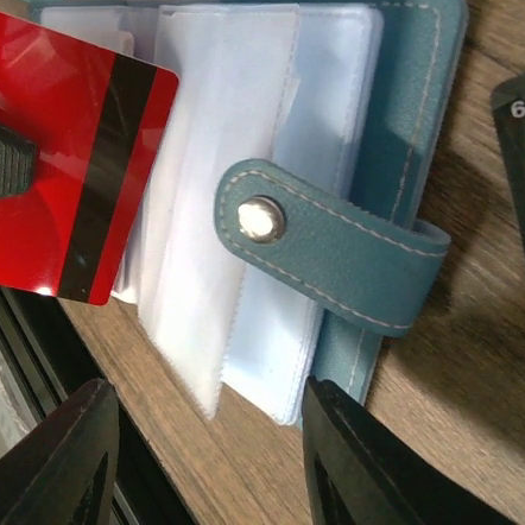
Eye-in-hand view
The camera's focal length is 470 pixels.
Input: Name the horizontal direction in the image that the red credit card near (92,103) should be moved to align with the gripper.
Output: right
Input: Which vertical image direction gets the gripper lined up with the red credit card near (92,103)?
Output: up
